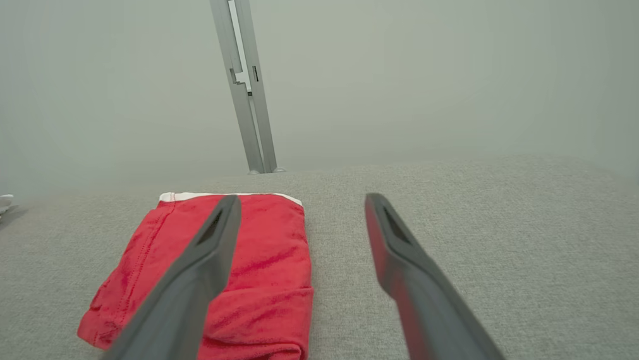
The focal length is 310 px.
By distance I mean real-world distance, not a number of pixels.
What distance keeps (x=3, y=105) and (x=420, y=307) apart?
1126 millimetres

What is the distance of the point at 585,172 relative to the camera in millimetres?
425

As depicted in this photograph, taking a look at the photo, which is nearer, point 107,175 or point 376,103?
point 376,103

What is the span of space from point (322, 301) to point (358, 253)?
0.064m

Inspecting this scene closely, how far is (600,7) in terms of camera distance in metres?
0.638

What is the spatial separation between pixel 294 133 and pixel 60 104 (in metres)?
0.618

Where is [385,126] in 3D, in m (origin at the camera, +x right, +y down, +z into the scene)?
(0.156, -0.128, 0.759)

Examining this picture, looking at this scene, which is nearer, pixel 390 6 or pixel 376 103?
pixel 390 6

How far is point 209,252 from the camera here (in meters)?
0.083

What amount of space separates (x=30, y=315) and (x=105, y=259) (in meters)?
0.081

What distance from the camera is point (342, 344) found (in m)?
0.226

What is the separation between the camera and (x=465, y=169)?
449mm

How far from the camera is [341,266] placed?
29.1 centimetres

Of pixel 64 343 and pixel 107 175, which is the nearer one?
pixel 64 343

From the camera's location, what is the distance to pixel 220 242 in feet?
0.286

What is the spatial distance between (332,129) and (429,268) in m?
0.701

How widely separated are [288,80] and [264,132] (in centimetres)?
14.4

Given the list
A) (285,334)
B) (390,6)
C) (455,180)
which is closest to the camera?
(285,334)

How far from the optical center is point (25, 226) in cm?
41.7

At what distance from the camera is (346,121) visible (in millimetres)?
757

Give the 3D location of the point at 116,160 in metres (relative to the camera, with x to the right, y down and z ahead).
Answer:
(-0.561, -0.054, 0.814)

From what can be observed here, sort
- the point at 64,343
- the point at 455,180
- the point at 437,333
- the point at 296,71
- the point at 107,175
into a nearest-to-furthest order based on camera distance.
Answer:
the point at 437,333
the point at 64,343
the point at 455,180
the point at 296,71
the point at 107,175

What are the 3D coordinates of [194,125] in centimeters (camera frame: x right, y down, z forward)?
(-31.6, -13.9, 76.9)
